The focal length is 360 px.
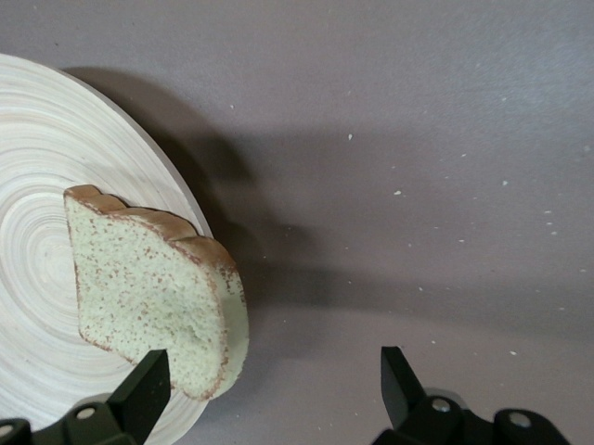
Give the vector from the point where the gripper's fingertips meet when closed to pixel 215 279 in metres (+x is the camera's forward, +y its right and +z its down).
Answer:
(0.016, -0.031, -0.032)

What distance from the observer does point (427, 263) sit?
0.719 feet

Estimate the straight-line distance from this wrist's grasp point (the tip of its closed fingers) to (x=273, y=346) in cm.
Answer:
10.4

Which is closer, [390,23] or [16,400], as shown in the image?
[390,23]

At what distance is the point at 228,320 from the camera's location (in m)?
0.184

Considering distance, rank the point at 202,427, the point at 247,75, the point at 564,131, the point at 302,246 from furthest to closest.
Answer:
the point at 202,427
the point at 302,246
the point at 247,75
the point at 564,131

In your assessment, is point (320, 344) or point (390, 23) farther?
point (320, 344)

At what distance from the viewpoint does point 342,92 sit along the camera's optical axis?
20.6cm

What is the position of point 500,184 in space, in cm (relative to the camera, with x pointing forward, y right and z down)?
(19.8, 11.2, -2.2)

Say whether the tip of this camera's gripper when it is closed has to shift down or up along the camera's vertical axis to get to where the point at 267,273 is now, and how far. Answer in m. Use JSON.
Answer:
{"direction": "up", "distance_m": 0.025}

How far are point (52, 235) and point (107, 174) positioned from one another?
0.095 meters

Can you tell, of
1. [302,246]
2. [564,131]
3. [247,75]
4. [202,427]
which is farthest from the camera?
[202,427]

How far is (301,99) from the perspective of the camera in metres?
0.212

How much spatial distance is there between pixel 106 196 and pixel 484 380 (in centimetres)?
27.1

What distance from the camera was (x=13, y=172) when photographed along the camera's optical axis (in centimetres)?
26.2

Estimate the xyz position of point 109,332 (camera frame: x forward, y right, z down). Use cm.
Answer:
(23.2, -12.3, 7.1)

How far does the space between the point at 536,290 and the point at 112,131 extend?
0.263 meters

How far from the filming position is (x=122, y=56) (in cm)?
23.4

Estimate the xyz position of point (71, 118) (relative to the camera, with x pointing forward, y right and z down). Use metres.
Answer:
(0.216, -0.139, -0.064)

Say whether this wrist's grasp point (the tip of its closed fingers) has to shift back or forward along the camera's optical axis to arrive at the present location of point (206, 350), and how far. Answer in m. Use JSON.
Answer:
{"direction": "forward", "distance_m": 0.030}

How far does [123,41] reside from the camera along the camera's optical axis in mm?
231

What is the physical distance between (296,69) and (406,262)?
13.4 cm

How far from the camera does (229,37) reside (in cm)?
21.3

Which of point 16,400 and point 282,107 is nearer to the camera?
point 282,107

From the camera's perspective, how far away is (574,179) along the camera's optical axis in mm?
189

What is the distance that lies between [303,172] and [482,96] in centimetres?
10.6

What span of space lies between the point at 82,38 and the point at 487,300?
0.311m
